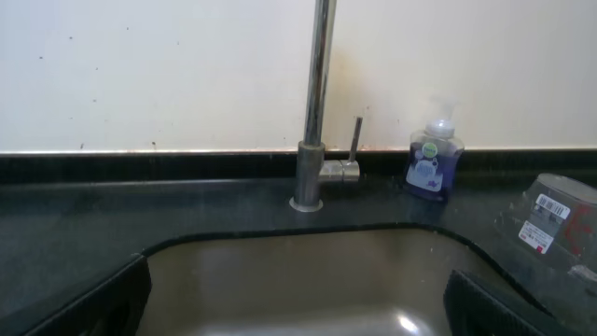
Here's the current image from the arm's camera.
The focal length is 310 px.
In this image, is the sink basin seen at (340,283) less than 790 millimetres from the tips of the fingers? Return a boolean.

true

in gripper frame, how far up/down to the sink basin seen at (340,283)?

265 millimetres down

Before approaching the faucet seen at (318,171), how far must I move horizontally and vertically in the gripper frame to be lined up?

23 millimetres to the right, 126 millimetres down

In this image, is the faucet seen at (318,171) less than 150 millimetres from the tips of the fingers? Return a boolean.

false

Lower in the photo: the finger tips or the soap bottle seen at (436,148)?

the finger tips

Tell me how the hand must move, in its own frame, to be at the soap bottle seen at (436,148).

208 millimetres to the right, 120 millimetres down, 363 millimetres forward

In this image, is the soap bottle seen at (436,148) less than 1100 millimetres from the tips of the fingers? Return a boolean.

true

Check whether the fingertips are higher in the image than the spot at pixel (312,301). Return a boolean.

true

